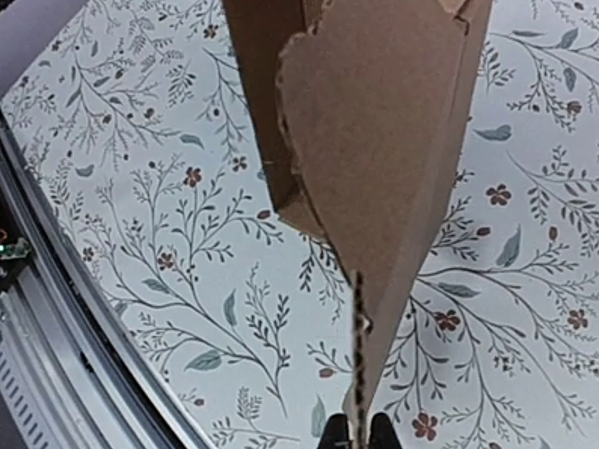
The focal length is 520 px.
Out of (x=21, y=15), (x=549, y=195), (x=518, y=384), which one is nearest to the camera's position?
(x=518, y=384)

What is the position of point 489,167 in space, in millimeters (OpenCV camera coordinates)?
(138, -40, 355)

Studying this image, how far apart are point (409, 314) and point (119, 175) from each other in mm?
302

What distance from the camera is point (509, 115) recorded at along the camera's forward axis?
362 millimetres

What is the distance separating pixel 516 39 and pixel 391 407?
0.994ft

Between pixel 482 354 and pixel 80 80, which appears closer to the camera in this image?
pixel 482 354

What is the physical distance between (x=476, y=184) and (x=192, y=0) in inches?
14.76

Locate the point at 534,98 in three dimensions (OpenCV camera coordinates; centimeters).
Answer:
(18.0, -9.5, 35.8)

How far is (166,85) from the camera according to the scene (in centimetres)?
49.5

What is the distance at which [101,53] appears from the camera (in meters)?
0.553

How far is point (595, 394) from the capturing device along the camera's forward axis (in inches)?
11.15

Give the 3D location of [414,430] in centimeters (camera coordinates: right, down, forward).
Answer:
(7.3, 13.8, 31.9)

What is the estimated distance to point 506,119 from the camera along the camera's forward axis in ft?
1.185

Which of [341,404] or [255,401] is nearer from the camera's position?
[341,404]

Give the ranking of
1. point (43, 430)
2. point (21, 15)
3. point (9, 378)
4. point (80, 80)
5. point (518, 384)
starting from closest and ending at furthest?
point (518, 384)
point (43, 430)
point (9, 378)
point (80, 80)
point (21, 15)

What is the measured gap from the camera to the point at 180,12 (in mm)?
528

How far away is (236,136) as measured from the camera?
1.453 ft

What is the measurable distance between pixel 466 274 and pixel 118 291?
11.49 inches

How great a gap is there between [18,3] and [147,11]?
209 mm

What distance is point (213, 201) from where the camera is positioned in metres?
0.430

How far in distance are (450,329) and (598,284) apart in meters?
0.106

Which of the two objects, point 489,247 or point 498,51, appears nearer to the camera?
point 489,247

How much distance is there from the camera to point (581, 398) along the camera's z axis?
286mm
